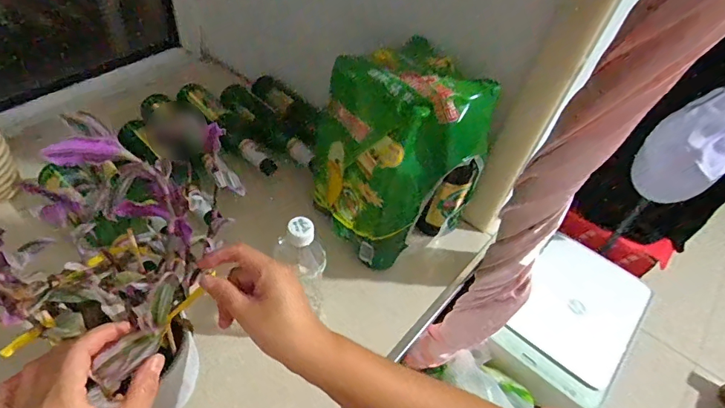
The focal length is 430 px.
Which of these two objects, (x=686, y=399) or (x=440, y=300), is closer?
(x=440, y=300)

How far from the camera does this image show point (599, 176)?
1.13m

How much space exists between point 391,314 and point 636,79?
1.411 feet

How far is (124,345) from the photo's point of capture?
12.03 inches

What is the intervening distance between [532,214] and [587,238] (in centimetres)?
65.0

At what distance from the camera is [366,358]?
0.37 meters

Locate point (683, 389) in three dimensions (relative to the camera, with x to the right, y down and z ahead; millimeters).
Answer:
(1020, 595, 1434)

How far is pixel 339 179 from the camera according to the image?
2.186 ft

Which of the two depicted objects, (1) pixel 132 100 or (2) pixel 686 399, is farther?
(2) pixel 686 399

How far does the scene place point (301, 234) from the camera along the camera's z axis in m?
0.47

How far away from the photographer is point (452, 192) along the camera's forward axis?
68.7 cm

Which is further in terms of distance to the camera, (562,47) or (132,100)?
(132,100)

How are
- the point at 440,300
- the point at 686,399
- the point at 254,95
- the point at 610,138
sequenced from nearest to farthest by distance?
1. the point at 610,138
2. the point at 440,300
3. the point at 254,95
4. the point at 686,399

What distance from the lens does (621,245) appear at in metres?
1.09

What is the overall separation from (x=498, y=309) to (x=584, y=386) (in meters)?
0.29

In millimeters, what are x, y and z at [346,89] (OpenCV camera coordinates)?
(-24, -156, 595)

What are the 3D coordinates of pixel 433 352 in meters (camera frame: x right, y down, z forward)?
(0.148, 0.316, 0.911)

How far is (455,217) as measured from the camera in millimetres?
727

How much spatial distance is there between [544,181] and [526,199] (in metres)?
0.04

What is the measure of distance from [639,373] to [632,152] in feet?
3.21

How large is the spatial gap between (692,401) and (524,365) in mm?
973

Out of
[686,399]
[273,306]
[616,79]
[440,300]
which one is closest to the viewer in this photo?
[273,306]

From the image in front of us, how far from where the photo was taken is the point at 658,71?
1.371 feet
